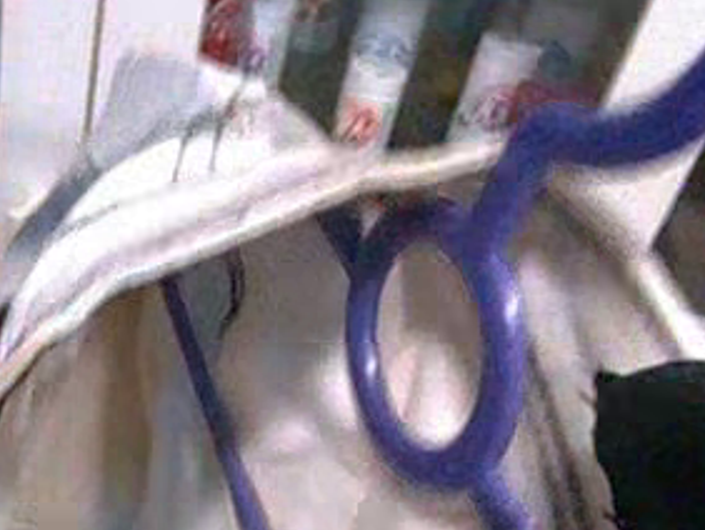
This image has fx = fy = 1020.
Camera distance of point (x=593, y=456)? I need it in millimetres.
Point (x=593, y=456) sits about 115 millimetres away.
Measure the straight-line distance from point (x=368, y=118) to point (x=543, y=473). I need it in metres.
The distance is about 0.574 metres.
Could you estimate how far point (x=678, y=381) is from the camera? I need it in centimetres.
It's roughly 9.6 centimetres from the lens.
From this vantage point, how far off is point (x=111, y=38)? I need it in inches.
22.8 inches, roughly.
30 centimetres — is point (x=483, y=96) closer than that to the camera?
No.
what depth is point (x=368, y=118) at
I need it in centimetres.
Roughly 68.0 centimetres from the viewpoint.
